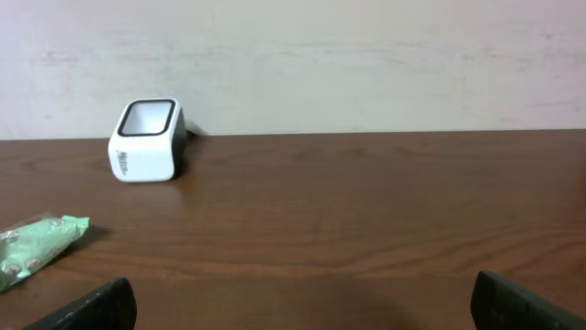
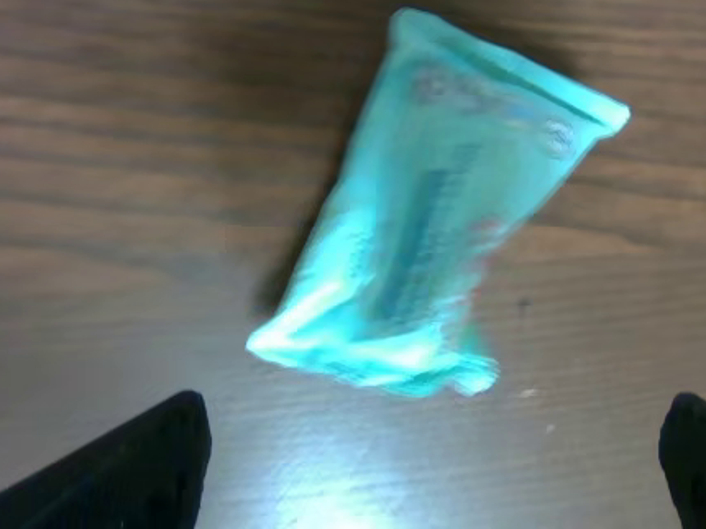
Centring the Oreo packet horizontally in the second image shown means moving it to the left.
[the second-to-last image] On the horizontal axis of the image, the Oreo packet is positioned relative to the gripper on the left.
